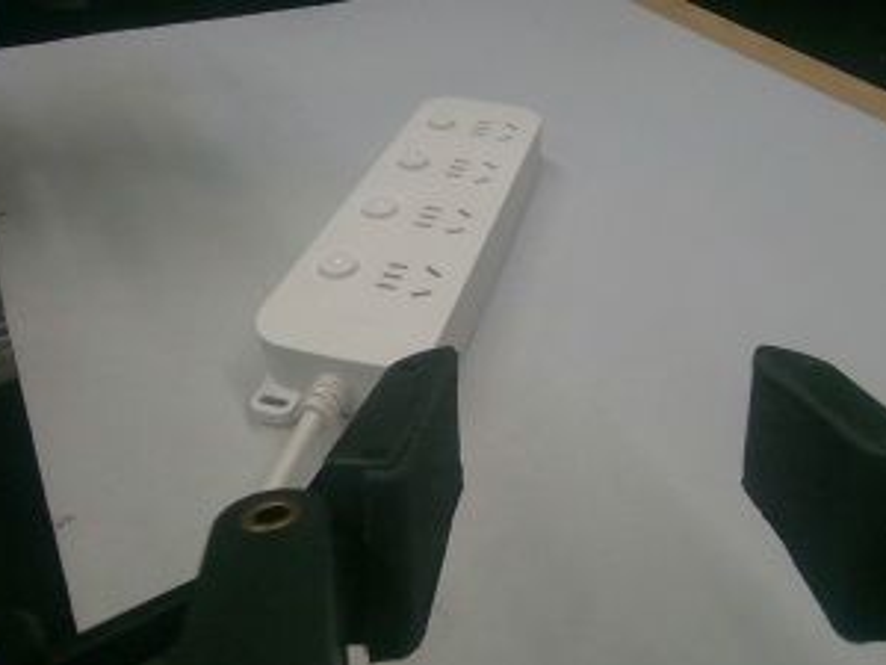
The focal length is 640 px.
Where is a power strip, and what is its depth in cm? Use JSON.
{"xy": [379, 299], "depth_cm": 24.1}
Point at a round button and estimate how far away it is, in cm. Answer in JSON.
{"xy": [341, 264], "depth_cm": 25.1}
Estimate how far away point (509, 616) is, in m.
0.193
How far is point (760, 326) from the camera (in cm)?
29.2
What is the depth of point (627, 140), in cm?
40.6
